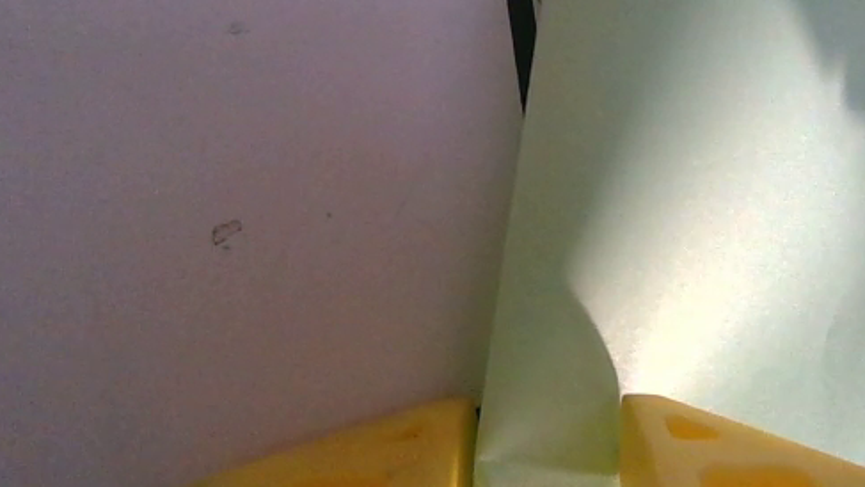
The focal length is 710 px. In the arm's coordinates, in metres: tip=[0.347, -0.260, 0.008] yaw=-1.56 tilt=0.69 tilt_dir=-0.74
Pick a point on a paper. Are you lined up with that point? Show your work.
Paper: at (748, 185)
Where the gripper would land if lowered straight down: (540, 426)
Offset right in the image ~ 0.037 m
Offset up in the image ~ 0.032 m
Image right, in the arm's axes = (cos(yaw), sin(yaw)) = (cos(-1.56), sin(-1.56)) = (0.011, -1.000)
Image up, in the arm's axes = (-sin(yaw), cos(yaw)) = (1.000, 0.011)
Move = offset right * image right + offset up * image up = 0.037 * (0.011, -1.000) + 0.032 * (1.000, 0.011) = (0.032, -0.037) m
Target = tip + move = (0.347, -0.260) + (0.032, -0.037) = (0.379, -0.297) m
Length of the move = sqrt(0.032**2 + (-0.037)**2) = 0.049 m
Lined up (within 0.02 m)? 0.049 >= 0.02, so no
